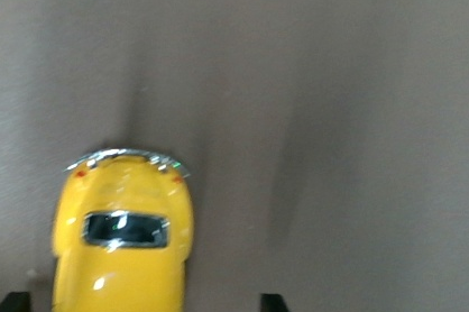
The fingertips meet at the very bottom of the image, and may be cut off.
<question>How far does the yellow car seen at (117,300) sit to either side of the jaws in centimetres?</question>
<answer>Around 0.6 centimeters left.</answer>
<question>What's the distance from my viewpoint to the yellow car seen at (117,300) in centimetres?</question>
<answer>12.6 centimeters from the camera.</answer>
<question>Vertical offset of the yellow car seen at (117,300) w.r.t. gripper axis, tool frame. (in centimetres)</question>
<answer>Shift 2.0 centimeters up to line up.</answer>
